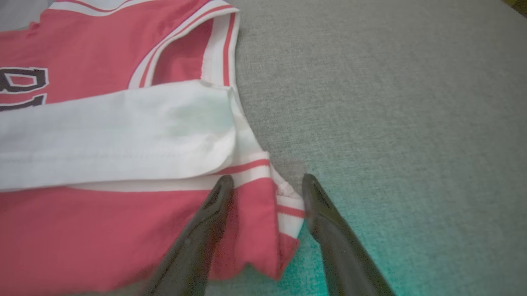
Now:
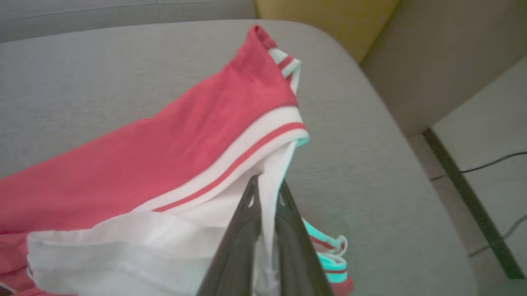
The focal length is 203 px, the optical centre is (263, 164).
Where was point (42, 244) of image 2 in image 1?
out of view
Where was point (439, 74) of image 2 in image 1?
out of view
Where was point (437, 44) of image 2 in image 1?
out of view
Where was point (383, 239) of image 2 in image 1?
out of view
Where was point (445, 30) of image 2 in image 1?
out of view
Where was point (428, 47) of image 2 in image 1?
out of view
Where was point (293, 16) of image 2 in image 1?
out of view
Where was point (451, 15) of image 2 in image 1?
out of view
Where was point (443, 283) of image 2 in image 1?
out of view
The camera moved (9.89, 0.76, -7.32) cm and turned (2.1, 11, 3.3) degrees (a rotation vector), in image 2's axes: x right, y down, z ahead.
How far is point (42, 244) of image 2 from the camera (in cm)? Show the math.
In image 1: out of view, so can't triangulate
Depth by eye ≈ 13.1 cm
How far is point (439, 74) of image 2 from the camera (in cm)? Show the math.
In image 1: out of view, so can't triangulate
Depth by eye ≈ 44.0 cm
